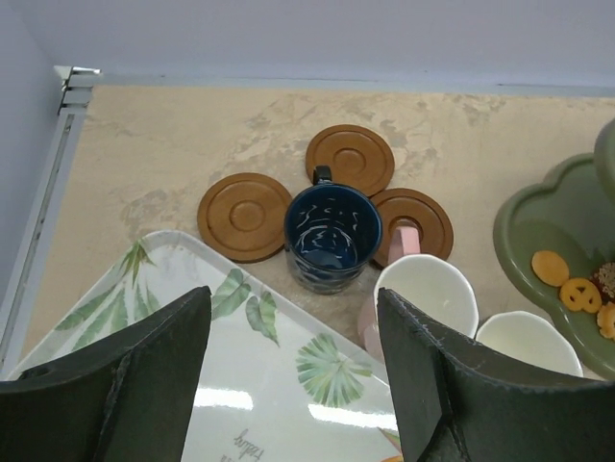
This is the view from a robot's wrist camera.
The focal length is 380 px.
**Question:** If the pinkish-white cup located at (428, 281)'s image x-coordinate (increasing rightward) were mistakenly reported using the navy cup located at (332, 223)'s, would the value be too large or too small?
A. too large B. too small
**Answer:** B.

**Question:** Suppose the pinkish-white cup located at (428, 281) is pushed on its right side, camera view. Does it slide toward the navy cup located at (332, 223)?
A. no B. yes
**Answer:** B.

